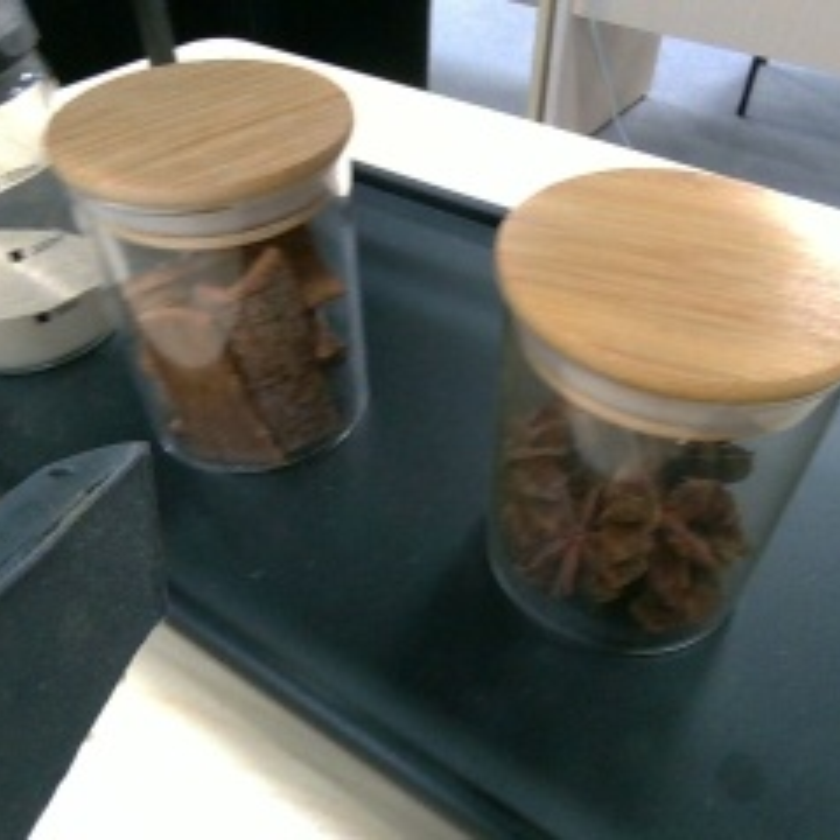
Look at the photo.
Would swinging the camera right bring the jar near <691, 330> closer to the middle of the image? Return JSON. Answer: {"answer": "yes"}
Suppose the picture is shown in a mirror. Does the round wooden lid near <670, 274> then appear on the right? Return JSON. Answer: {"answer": "no"}
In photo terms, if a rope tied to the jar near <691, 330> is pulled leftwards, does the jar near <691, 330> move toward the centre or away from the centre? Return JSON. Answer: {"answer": "toward the centre"}
